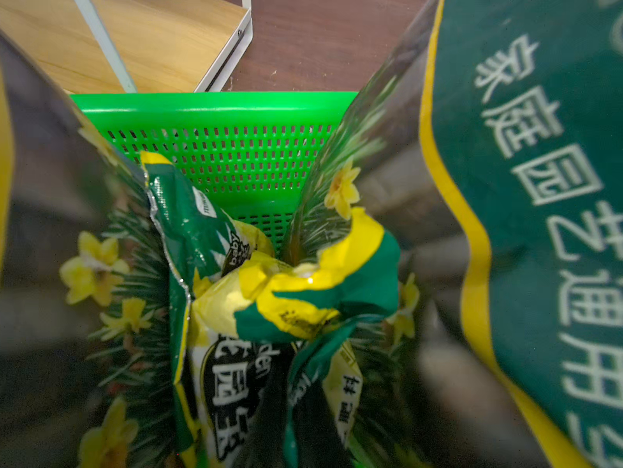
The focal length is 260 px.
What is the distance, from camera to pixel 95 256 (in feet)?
0.210

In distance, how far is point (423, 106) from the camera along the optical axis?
0.233ft

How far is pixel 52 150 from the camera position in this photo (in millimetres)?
58

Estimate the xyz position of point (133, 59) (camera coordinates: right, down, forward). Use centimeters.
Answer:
(-18.5, -16.8, 25.1)

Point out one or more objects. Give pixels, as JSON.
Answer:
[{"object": "crumpled fertilizer bag", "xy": [278, 291]}]

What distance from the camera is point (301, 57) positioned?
346 millimetres

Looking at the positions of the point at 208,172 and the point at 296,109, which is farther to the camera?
the point at 208,172

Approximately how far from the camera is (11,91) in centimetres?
5.2

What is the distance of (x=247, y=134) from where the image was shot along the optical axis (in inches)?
7.43

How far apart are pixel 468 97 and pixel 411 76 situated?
0.019m

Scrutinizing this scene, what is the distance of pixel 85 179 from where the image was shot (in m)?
0.066

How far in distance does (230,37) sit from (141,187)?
27.7 centimetres

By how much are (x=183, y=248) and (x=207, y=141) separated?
0.125 metres

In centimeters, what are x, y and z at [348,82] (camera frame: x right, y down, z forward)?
(4.7, -18.6, 34.5)

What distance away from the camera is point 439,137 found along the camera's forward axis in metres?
0.068

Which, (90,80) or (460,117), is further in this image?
(90,80)

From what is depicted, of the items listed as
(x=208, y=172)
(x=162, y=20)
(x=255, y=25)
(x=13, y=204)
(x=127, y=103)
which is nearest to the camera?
(x=13, y=204)

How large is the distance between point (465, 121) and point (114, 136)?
20.1 cm
